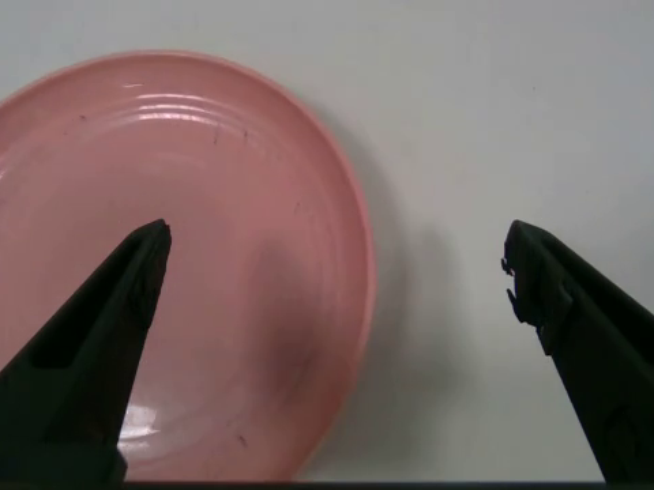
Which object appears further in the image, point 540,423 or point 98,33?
point 98,33

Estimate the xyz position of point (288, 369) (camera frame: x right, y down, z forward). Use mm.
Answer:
(-13, 40, 143)

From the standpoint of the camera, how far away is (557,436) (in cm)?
13.4

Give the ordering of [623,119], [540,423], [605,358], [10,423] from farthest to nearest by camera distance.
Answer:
1. [623,119]
2. [540,423]
3. [605,358]
4. [10,423]

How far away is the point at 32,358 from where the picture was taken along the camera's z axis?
7.5 centimetres

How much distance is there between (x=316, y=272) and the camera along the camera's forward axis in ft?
0.484

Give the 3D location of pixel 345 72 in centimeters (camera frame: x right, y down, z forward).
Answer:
(0.7, -7.0, 18.0)

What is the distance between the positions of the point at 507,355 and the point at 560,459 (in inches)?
1.26

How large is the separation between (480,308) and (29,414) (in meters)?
0.126

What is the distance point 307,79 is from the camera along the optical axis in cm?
18.0

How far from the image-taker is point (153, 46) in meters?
0.192

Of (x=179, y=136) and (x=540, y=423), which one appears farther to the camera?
(x=179, y=136)

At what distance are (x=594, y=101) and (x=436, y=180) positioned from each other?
6.7cm

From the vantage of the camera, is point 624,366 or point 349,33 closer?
point 624,366

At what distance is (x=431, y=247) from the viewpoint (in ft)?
0.509

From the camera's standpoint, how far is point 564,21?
180mm

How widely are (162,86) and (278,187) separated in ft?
0.195

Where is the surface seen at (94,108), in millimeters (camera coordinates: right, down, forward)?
(-89, -52, 166)

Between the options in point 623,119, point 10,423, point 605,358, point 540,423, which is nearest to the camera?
point 10,423

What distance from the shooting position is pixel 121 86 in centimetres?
16.4

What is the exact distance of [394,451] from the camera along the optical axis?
136 mm

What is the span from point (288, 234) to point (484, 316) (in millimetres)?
70

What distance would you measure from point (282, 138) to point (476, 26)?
9.6cm
